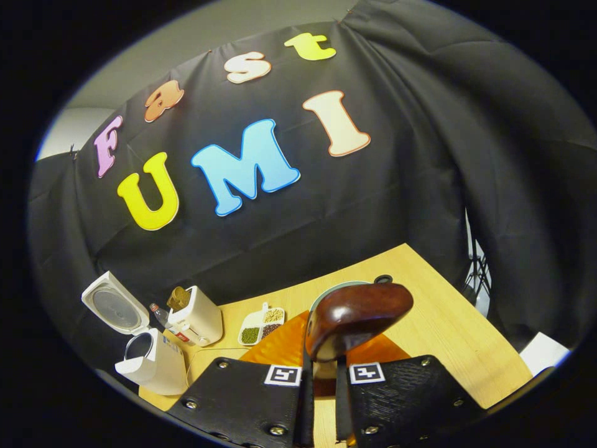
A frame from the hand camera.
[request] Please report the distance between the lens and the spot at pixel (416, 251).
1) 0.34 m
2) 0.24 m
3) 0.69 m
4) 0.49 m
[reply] 3) 0.69 m
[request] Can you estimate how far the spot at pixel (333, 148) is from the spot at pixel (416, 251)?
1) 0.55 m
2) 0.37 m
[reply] 1) 0.55 m
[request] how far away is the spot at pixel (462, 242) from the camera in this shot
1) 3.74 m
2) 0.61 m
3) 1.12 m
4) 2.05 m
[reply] 2) 0.61 m
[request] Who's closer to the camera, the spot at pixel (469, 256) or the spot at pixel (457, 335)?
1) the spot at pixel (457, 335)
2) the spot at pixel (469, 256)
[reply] 1) the spot at pixel (457, 335)
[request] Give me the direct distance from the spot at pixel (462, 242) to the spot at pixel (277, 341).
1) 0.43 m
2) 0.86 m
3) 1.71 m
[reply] 2) 0.86 m
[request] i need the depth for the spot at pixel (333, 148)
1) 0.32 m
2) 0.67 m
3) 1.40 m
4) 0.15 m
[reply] 2) 0.67 m
